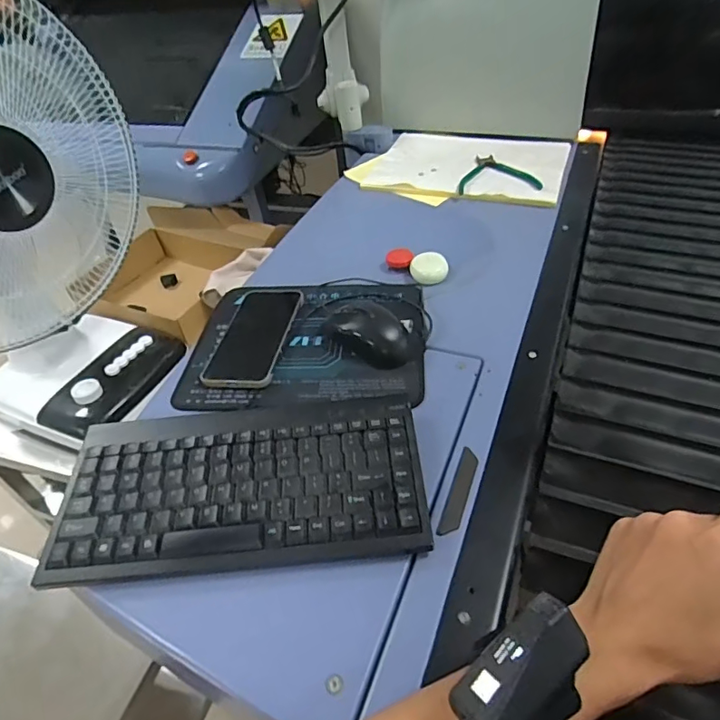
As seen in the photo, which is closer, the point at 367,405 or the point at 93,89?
the point at 367,405

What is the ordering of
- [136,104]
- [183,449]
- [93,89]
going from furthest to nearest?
[136,104] > [93,89] > [183,449]

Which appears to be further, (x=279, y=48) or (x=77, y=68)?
(x=279, y=48)

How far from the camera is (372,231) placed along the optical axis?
77.9cm

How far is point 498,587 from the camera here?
365 millimetres

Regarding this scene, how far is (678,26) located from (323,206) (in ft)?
3.978

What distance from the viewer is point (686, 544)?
27.9 cm

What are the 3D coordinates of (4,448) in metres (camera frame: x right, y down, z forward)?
(-0.634, 0.157, 0.913)

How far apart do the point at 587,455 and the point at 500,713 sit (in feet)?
0.865

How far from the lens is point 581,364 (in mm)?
525

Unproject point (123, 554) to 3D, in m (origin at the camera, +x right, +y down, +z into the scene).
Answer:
(-0.178, 0.146, 0.385)

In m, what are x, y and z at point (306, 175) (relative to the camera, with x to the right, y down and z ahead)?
(-0.254, -0.869, 2.413)

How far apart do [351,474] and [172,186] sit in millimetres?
1338

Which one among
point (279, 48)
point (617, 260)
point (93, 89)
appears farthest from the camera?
point (279, 48)

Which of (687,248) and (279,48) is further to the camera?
(279,48)

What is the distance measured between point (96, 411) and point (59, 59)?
1.744 ft

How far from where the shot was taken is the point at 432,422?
0.480 meters

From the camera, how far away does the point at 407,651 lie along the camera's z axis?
339 millimetres

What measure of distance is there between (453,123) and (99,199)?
68.0 centimetres

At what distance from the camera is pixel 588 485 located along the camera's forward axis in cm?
43.0

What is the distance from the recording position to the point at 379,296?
0.619m

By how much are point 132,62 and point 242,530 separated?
1.819 m

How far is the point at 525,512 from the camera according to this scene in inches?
16.02
